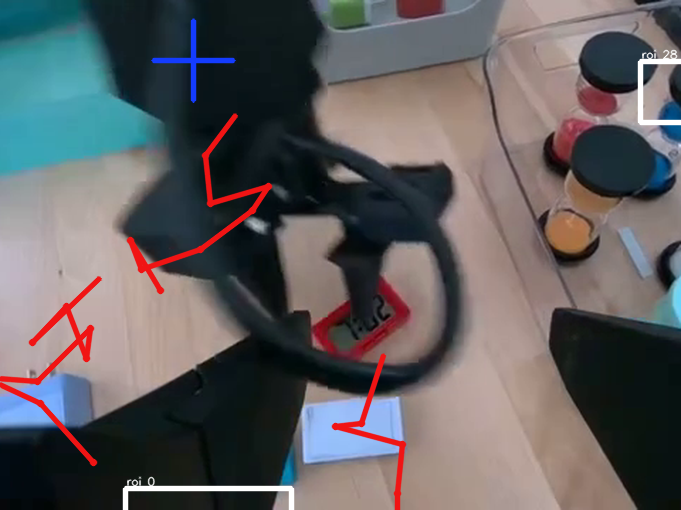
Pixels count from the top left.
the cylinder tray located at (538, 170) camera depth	14.8 in
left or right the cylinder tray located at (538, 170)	Right
